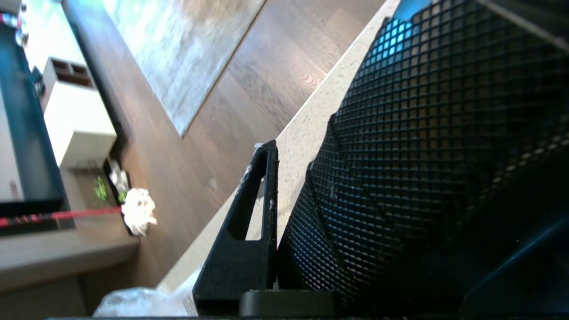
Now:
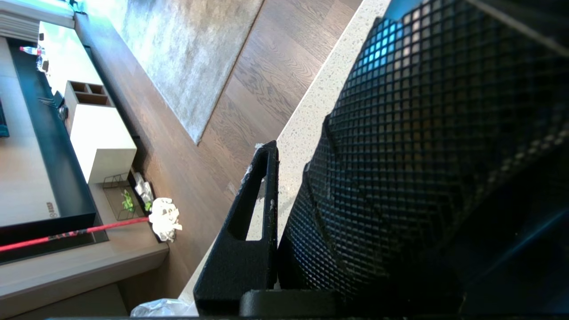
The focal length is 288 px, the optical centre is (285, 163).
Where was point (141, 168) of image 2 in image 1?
[118, 155]
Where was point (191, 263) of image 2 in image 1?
[163, 259]
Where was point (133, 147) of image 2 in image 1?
[113, 134]
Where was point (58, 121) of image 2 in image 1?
[32, 98]
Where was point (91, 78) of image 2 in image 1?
[74, 58]
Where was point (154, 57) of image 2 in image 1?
[146, 44]
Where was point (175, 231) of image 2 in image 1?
[148, 224]
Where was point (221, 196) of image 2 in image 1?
[202, 191]
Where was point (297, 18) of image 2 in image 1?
[298, 20]
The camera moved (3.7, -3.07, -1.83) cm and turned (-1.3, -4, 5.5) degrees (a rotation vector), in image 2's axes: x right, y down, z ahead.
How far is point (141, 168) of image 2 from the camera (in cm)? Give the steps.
In image 1: (118, 155)
Lens distortion: small
Without the rotation = (118, 155) rotated by (1.3, 4, -5.5) degrees = (143, 163)
Shift in y = 163 − 168 = -5 px, too small to triangulate
Depth by eye ≈ 272.9 cm
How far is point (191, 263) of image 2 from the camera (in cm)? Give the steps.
In image 1: (163, 259)
Lens distortion: small
Without the rotation = (163, 259) rotated by (1.3, 4, -5.5) degrees = (196, 259)
Shift in x = 196 − 191 = 5 px, too small to triangulate
Depth by eye ≈ 226.9 cm
